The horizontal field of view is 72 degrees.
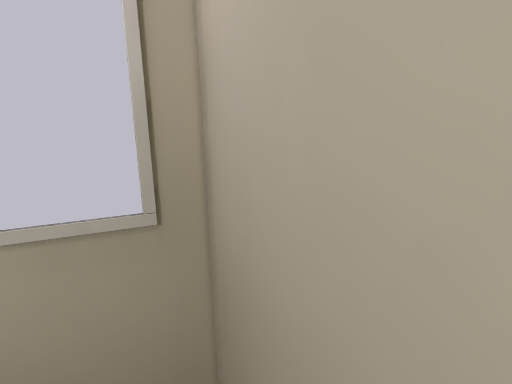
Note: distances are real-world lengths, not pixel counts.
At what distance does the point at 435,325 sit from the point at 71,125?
99.2cm

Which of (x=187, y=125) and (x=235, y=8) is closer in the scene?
(x=235, y=8)

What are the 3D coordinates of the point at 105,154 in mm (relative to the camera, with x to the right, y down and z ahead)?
(-441, -110, 1025)

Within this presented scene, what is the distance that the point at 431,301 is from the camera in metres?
0.340

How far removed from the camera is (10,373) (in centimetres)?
104.4

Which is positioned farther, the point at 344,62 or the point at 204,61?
the point at 204,61

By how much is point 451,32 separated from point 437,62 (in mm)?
25

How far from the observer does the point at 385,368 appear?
41.4cm

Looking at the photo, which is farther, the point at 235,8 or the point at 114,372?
the point at 114,372

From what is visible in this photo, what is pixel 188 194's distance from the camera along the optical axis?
114.6cm

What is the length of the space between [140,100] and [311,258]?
72.9 cm

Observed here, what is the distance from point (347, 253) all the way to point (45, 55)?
93.3 cm

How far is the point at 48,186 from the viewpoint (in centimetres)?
98.5

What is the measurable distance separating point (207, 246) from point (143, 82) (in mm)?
563

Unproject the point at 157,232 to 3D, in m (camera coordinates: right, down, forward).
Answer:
(-0.318, 0.131, 1.131)

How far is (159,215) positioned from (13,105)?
0.490 meters

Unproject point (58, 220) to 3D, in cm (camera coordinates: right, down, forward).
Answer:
(-57.0, 8.2, 101.1)

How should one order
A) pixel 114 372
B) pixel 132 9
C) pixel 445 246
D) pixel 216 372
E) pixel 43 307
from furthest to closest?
1. pixel 216 372
2. pixel 114 372
3. pixel 43 307
4. pixel 132 9
5. pixel 445 246

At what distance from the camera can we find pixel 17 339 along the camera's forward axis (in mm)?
1034

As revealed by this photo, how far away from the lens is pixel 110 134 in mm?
1020

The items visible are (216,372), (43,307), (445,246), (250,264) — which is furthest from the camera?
(216,372)

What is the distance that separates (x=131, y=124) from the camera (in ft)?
3.400

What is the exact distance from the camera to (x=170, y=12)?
40.37 inches
